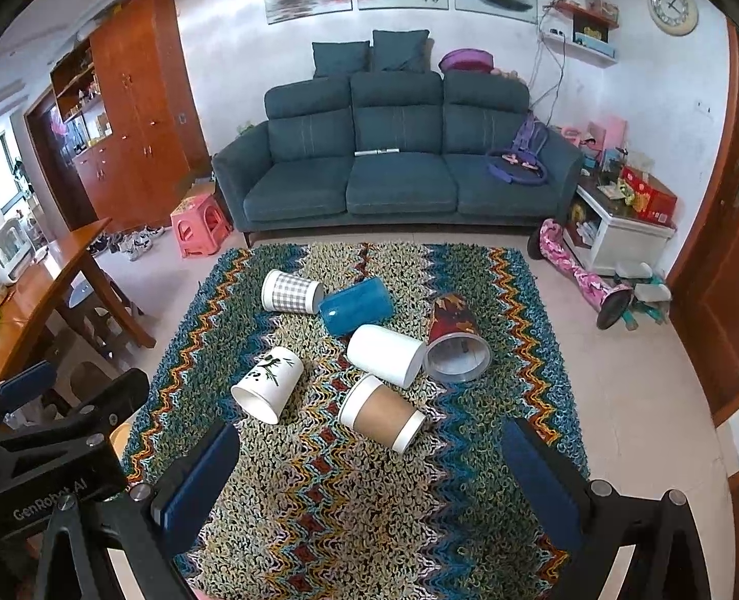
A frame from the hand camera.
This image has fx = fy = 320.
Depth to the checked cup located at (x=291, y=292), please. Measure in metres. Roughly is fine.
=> Approximately 0.47 metres
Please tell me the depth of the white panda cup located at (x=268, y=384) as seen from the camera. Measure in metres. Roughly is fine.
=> Approximately 0.35 metres
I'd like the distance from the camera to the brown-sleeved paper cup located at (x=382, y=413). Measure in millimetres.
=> Approximately 315 millimetres
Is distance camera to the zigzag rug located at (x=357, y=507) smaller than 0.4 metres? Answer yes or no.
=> Yes
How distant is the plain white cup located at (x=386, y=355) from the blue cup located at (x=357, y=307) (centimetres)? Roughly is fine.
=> Approximately 9 centimetres
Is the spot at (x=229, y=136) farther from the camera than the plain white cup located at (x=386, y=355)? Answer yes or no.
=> Yes
